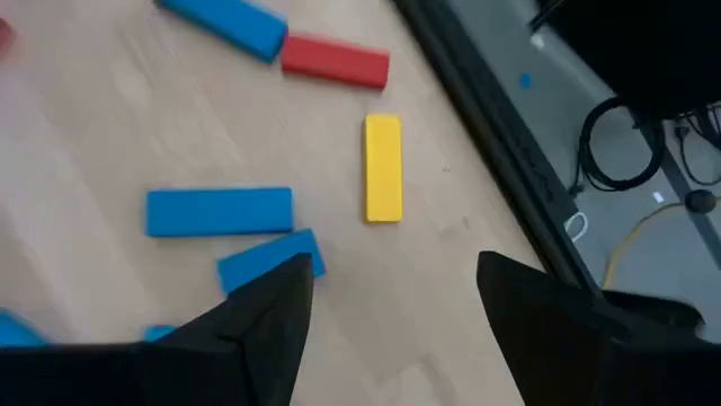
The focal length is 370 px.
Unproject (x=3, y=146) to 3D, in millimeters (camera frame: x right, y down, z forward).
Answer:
(-226, -38, 228)

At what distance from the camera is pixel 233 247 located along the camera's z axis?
0.810 feet

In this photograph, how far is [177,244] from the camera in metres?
0.241

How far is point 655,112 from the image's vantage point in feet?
4.123

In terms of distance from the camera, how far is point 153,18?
0.252 meters

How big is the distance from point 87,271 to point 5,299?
0.046m

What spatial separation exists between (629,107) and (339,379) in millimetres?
1499

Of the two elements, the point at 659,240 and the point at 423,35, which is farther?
the point at 659,240

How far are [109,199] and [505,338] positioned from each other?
25.1 cm

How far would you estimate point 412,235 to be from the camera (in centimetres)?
27.1

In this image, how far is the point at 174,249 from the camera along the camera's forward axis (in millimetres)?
240

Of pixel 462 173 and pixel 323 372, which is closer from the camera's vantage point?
pixel 323 372

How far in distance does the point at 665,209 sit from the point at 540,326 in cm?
167.8

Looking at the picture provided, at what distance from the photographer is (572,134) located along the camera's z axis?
1304 mm

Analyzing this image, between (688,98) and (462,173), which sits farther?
(688,98)

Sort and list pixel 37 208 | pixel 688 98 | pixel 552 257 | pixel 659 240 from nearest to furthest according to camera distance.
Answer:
pixel 37 208
pixel 552 257
pixel 688 98
pixel 659 240

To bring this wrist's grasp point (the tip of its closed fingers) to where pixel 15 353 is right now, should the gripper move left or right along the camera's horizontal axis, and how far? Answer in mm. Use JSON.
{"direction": "left", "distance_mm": 43}

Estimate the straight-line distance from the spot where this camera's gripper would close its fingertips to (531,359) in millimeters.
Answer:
43

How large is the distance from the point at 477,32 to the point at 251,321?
1.426 meters

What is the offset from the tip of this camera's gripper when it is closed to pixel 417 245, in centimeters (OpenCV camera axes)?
(3.0, 1.1, 16.2)

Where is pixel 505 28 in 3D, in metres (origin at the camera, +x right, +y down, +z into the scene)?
(0.512, -0.633, 1.297)

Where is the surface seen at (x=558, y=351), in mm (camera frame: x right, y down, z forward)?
(37, 27, 68)

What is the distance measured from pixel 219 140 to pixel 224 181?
1.13 inches

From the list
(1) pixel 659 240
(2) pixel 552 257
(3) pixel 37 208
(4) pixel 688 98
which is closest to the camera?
(3) pixel 37 208

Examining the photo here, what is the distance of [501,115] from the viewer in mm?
278

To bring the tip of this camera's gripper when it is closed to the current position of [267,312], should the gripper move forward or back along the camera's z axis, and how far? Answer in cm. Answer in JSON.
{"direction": "back", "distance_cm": 4.1}

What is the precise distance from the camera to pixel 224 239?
24.6 centimetres
